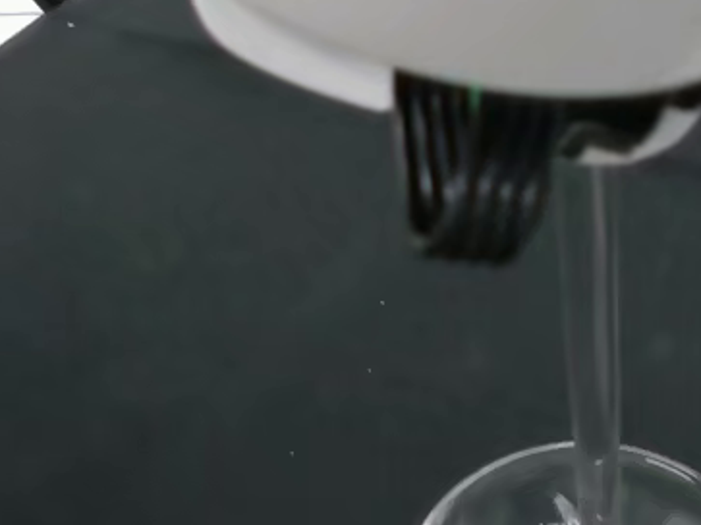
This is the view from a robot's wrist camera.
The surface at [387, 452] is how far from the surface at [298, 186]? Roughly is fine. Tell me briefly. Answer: Roughly 14 cm.
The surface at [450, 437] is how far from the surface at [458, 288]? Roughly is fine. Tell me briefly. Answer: Roughly 7 cm.
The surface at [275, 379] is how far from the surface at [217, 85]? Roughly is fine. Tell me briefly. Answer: Roughly 18 cm.
